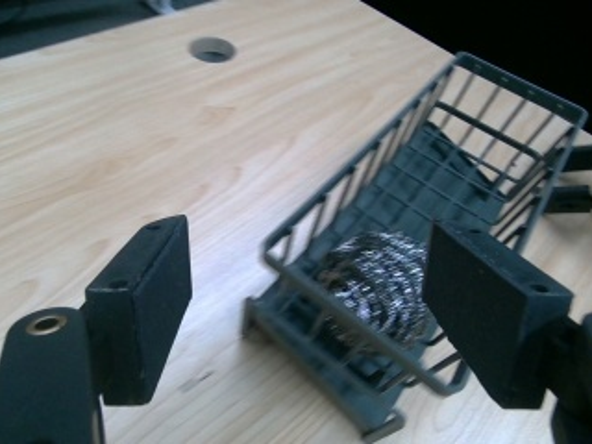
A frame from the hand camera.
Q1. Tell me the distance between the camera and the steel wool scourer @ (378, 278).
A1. 20.4 centimeters

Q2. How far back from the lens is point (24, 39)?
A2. 138.2 centimeters

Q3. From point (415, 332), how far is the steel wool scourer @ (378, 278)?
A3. 3.3 centimeters

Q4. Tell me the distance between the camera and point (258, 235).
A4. 28.9 centimeters

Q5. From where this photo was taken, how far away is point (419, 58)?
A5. 48.3 centimeters

